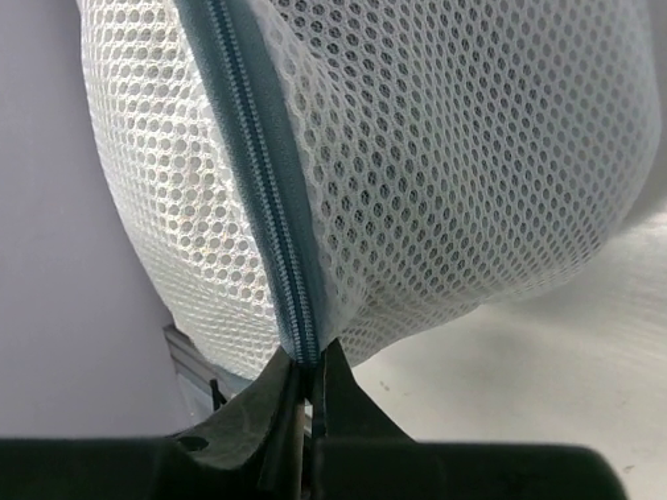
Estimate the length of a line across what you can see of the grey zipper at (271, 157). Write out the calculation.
Real size ≈ 1.4 cm
Edges: (232, 169), (297, 150)
Apparent size = √((297 - 232)² + (169 - 150)²) = 68 px
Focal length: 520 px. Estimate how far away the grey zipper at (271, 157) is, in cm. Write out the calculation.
Distance = focal length × real size / apparent size = 520 × 1.4 / 68 = 10.7 cm
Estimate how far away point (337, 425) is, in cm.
8.2
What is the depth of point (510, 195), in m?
0.144
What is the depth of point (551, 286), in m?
0.186
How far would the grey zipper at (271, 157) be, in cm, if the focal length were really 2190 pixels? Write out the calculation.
Distance = focal length × real size / apparent size = 2190 × 1.4 / 68 = 45.1 cm
